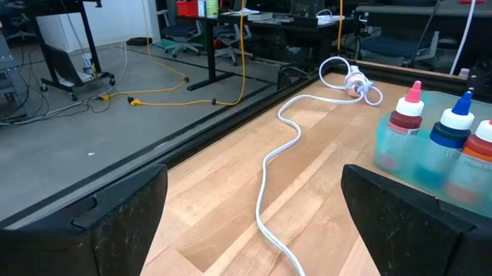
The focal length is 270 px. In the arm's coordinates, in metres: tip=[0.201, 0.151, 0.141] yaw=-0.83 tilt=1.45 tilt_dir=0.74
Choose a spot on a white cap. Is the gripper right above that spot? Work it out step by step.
White cap: at (458, 122)
Where the gripper would land: below the picture
Gap right in the picture ≈ 0.241 m
Gap up in the picture ≈ 0.176 m
Picture right, in the arm's axes = (cos(yaw), sin(yaw)) = (cos(-0.83), sin(-0.83)) = (0.675, -0.738)
Picture up, in the arm's axes = (-sin(yaw), cos(yaw)) = (0.738, 0.675)
Move = gap right × picture right + gap up × picture up = 0.241 × (0.675, -0.738) + 0.176 × (0.738, 0.675) = (0.293, -0.059) m
Target = tip + move = (0.201, 0.151) + (0.293, -0.059) = (0.494, 0.092) m
Distance to move = √(0.293² + (-0.059)²) = 0.299 m
Lined up (within 0.02 m)? 0.299 ≥ 0.02, so no
